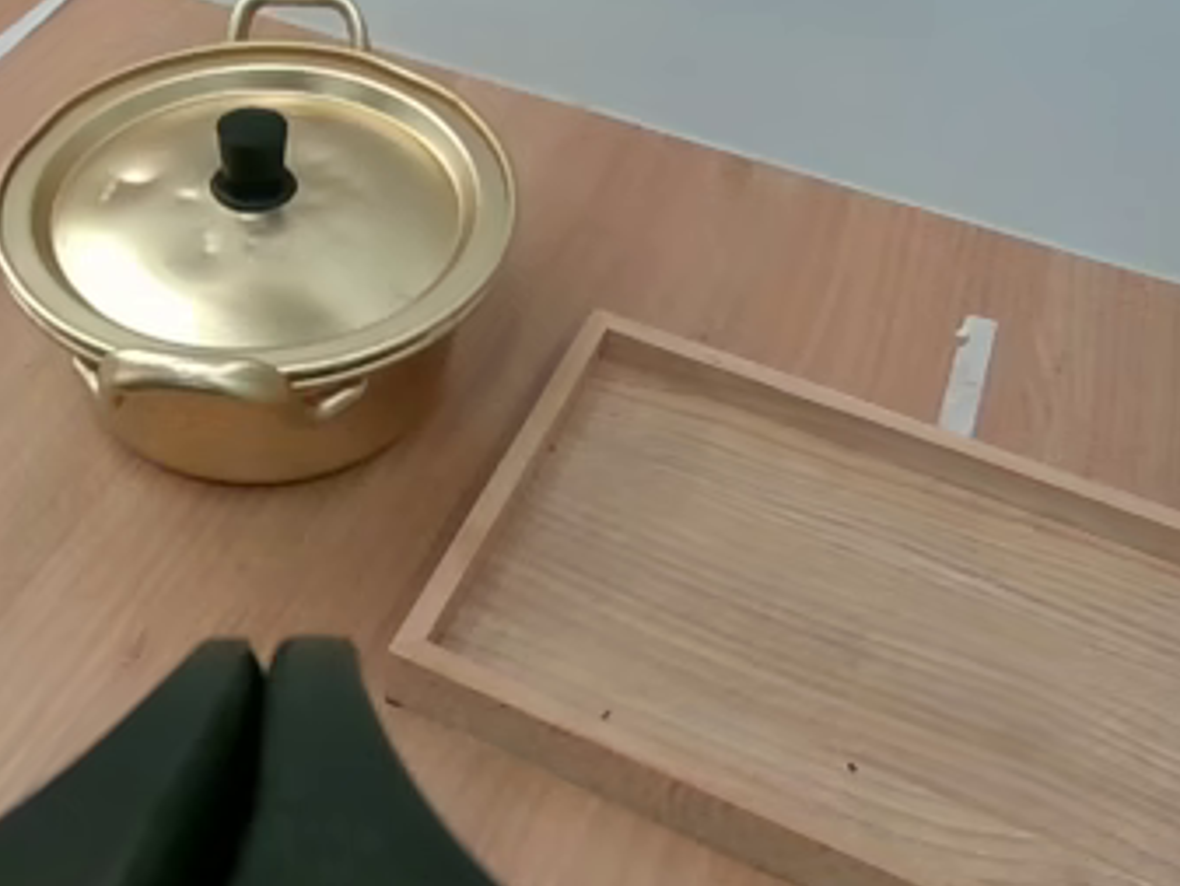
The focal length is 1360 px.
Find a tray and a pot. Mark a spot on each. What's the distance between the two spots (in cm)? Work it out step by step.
Tray: at (940, 688), depth ≈ 39.1 cm
Pot: at (250, 229), depth ≈ 42.5 cm
Difference in the image plane ≈ 24.5 cm
Depth difference = 42.5 − 39.1 = 3.4 cm
Straight-line distance = √(difference in the image plane² + depth difference²) = √(24.5² + 3.4²) = 24.7 cm
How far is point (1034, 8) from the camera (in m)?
0.497
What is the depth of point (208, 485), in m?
0.448
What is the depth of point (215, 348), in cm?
39.1
